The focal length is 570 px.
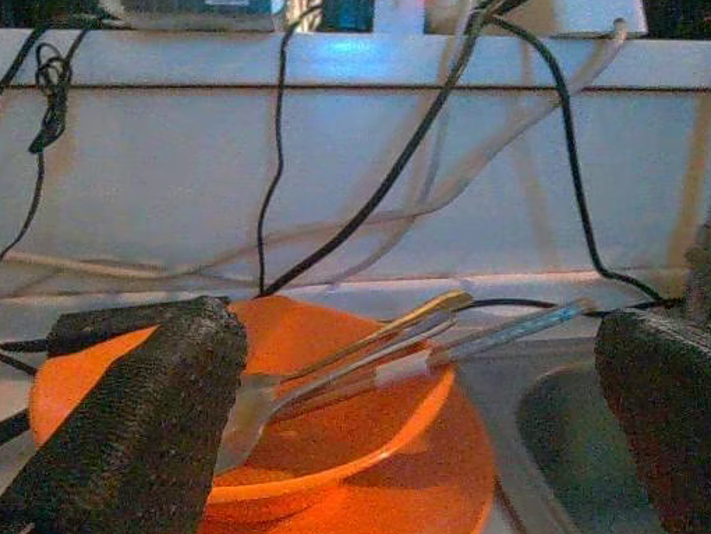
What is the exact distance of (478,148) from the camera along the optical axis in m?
0.45

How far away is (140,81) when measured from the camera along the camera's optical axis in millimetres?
409

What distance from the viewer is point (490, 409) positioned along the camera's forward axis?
0.37 metres

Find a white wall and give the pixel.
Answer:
[340, 173]

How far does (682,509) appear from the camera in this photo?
75 millimetres

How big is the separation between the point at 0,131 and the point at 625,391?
454mm

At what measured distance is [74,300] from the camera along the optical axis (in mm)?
452

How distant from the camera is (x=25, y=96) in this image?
411 mm

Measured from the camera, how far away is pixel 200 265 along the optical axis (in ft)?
1.48

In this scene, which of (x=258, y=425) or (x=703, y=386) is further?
(x=258, y=425)

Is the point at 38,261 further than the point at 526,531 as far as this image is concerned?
Yes

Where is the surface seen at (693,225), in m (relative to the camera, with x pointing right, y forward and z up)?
(0.303, 0.497, 0.037)

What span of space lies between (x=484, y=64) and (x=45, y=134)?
1.001ft

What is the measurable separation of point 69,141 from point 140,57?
0.08 m

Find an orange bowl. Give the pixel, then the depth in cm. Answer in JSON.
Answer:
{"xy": [326, 425], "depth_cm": 29.5}

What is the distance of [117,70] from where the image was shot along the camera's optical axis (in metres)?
0.41

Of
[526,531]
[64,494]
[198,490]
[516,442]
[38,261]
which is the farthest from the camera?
[38,261]

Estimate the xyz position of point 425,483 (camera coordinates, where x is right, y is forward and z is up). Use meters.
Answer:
(0.036, 0.283, -0.110)

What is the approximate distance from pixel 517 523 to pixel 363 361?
0.356ft
